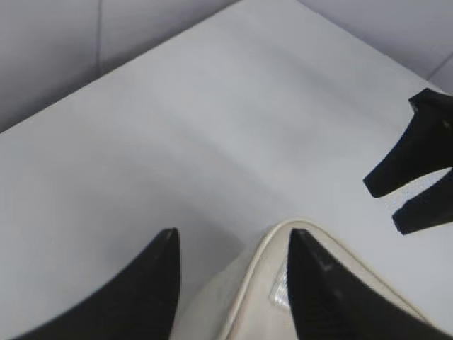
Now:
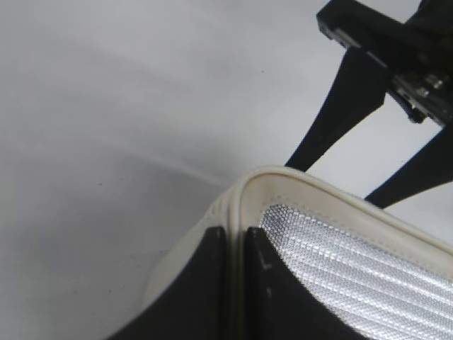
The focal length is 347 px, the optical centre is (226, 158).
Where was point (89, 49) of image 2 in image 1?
[193, 135]
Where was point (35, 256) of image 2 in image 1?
[126, 248]
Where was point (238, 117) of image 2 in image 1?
[281, 202]
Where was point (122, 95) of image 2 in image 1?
[205, 166]
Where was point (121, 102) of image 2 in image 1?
[204, 170]
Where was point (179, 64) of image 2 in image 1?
[248, 157]
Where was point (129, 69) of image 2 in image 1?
[214, 152]
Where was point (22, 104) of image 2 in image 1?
[146, 156]
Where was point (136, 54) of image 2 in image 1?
[221, 144]
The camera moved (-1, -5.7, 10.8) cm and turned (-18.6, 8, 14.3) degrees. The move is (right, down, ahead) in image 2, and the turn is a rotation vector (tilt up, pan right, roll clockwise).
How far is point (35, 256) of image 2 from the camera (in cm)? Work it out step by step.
In image 1: (126, 248)
Lens distortion: small
Without the rotation = (126, 248) rotated by (18.6, -8, -14.3) degrees = (89, 164)
Shift in y = 164 - 256 = -92 px
Pixels from centre = 164 - 158 = 6 px
Depth = (focal length × move down - pixels from centre × move ahead) / shift = (347 × (-5.7) - 6 × 10.8) / (-92) = (-1977.9 - 64.8) / (-92) = -2042.7 / (-92) = 22.2 cm
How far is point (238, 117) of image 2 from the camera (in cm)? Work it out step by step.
In image 1: (281, 202)
Lens distortion: small
Without the rotation = (281, 202) rotated by (18.6, -8, -14.3) degrees = (228, 80)
Shift in y = 80 - 117 = -37 px
Pixels from centre = 80 - 158 = -78 px
Depth = (focal length × move down - pixels from centre × move ahead) / shift = (347 × (-5.7) - (-78) × 10.8) / (-37) = (-1977.9 - (-842.4)) / (-37) = -1135.5 / (-37) = 30.7 cm
